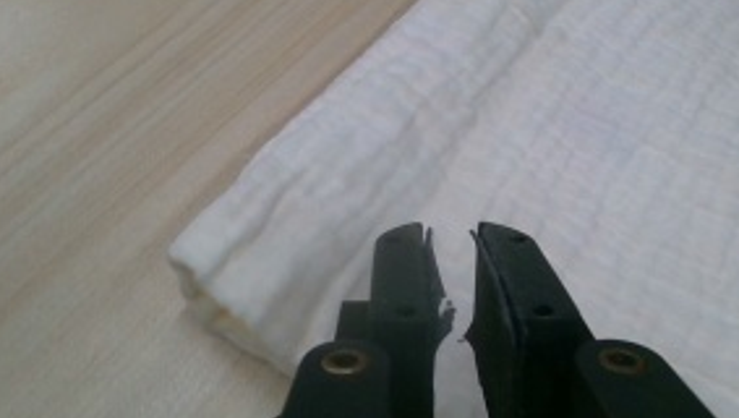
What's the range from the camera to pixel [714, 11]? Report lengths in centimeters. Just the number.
23.5
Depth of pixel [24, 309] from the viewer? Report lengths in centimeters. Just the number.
12.7
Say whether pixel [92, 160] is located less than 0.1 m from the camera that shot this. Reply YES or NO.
NO.
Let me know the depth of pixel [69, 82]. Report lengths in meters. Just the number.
0.160
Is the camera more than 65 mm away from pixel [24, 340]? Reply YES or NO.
YES.
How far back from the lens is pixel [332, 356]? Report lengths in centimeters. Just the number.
7.2
